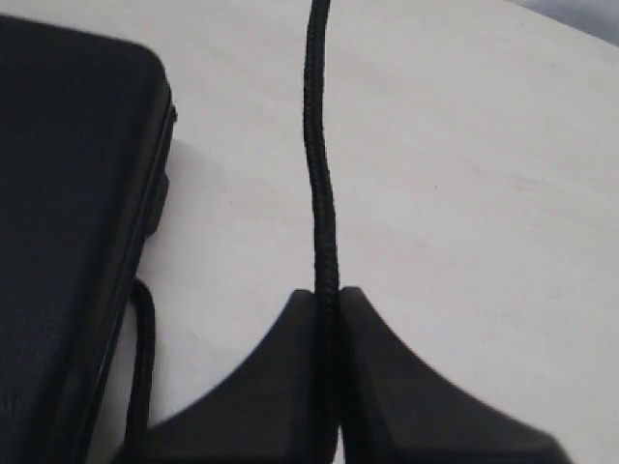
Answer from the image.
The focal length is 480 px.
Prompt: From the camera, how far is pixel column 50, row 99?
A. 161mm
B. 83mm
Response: A. 161mm

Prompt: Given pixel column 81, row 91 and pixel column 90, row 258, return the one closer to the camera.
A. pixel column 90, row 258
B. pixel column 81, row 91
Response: A. pixel column 90, row 258

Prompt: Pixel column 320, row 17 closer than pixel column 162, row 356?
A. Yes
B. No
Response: A. Yes

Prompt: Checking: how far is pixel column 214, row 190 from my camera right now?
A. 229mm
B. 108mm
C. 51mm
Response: A. 229mm

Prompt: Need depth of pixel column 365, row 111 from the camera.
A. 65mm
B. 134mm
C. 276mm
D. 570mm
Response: C. 276mm

